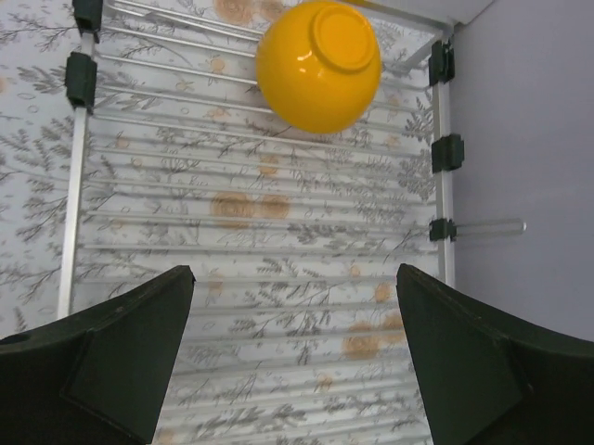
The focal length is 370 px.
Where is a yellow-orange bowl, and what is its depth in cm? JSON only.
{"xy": [318, 60], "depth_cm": 26.8}
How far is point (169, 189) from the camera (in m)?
0.315
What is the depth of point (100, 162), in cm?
29.9
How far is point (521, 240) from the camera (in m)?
0.370
